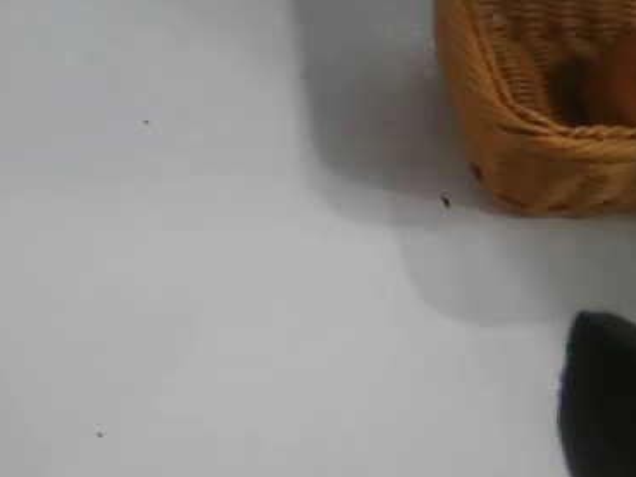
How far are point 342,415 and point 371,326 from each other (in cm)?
4.8

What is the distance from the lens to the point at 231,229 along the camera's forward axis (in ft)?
1.47

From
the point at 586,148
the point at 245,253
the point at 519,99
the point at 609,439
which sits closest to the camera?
the point at 609,439

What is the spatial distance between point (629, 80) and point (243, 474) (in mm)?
317

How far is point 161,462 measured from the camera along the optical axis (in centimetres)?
37.4

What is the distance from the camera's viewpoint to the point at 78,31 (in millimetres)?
519

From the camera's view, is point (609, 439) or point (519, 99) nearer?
point (609, 439)

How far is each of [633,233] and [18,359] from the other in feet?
1.03

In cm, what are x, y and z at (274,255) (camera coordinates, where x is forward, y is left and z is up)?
(44.1, 2.1, -0.8)

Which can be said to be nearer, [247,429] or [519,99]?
[247,429]

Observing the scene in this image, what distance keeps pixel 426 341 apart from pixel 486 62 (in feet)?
0.44

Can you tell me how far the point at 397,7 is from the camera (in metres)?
0.56

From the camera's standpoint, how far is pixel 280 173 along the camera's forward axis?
47.3cm

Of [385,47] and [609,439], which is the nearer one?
[609,439]

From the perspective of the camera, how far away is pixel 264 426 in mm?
389

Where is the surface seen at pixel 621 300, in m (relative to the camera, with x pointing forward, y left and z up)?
(0.449, -0.149, -0.030)

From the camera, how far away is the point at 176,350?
40.4 centimetres

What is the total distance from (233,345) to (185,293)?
0.117 ft

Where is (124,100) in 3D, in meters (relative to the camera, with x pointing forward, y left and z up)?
(0.491, 0.108, 0.077)

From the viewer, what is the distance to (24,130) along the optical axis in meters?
0.47

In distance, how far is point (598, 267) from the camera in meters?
0.46

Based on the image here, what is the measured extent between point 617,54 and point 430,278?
0.19 meters

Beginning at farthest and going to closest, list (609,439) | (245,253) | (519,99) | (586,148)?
(519,99)
(245,253)
(586,148)
(609,439)
